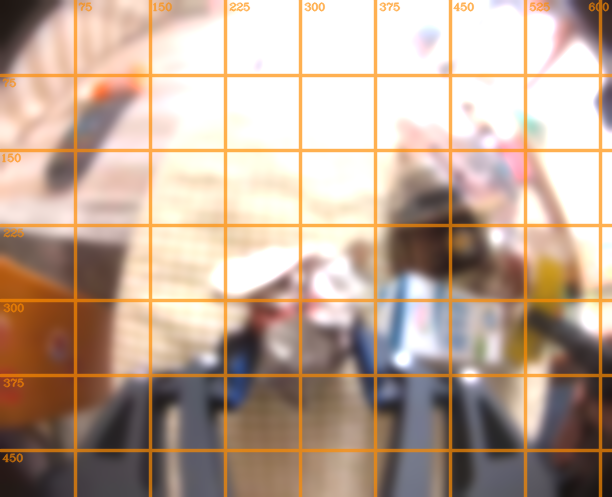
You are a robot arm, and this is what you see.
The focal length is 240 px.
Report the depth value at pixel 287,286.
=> Approximately 105 mm.
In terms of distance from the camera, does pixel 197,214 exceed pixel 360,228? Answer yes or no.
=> No.
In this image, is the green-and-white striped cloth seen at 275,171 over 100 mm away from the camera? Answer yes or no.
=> Yes.
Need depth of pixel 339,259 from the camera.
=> Approximately 111 mm.
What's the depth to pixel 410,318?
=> Approximately 124 mm.
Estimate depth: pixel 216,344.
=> Approximately 130 mm.
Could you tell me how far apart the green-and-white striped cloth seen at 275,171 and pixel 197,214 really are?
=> Approximately 71 mm.
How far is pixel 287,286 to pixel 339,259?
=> Approximately 28 mm.
